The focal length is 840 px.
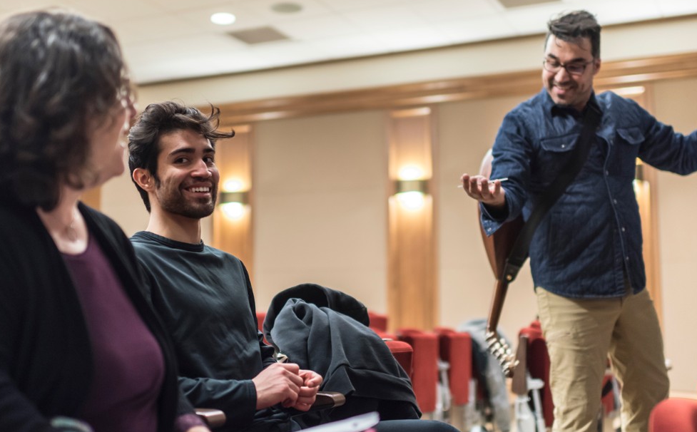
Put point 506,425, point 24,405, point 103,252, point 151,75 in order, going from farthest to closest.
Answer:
point 151,75
point 506,425
point 103,252
point 24,405

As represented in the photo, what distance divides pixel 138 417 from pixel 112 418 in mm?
45

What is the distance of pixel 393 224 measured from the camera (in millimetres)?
8829

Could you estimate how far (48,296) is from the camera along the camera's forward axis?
1.05m

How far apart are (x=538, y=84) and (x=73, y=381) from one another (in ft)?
25.3

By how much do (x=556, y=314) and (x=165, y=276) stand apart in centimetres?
139

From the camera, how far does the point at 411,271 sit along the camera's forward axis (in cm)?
871

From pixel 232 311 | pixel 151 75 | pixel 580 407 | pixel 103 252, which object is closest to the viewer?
pixel 103 252

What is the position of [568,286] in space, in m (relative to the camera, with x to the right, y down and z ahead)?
(0.70, 0.23, 2.67)

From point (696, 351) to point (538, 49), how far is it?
3260mm

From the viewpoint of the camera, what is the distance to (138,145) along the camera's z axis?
211 centimetres

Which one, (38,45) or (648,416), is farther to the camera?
(648,416)

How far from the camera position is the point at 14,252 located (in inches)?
40.8

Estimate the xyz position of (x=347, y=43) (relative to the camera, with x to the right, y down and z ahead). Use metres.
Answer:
(-0.01, -1.77, 8.66)

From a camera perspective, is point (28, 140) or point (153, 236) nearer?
point (28, 140)

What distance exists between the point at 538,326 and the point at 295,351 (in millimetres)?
3525

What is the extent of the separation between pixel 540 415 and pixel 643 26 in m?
5.21

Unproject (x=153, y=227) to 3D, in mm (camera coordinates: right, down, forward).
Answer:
(-482, 29, 2061)

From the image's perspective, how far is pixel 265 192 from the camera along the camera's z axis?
952 centimetres

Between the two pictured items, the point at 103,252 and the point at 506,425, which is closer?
the point at 103,252

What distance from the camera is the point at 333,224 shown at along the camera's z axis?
9.16m

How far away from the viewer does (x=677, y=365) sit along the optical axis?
7528 mm

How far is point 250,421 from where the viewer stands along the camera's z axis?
5.80ft
